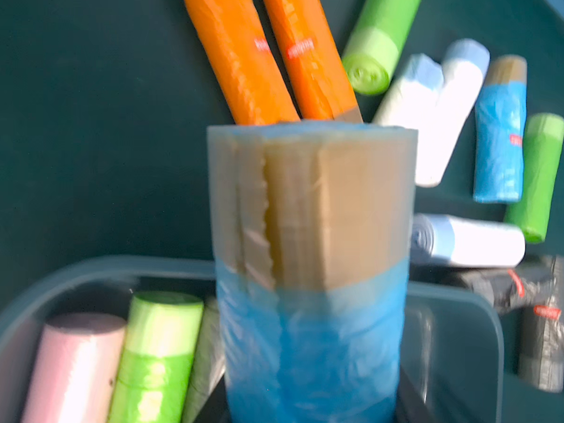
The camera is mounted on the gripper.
Tell me the end-effector-frame translation to the orange roll near (322, 88). Report lengths in cm.
Right: 1.0 cm / up: 3.9 cm / forward: 17.7 cm.
Do we move right or left to line up with the green roll near (378, 35)?
Right.
need to line the fingers up with the blue roll near (501, 111), which way, left or right?
Right.
Along the gripper's forward direction, how far do the fingertips have left to the blue roll near (501, 111) in cm?
26.3 cm.
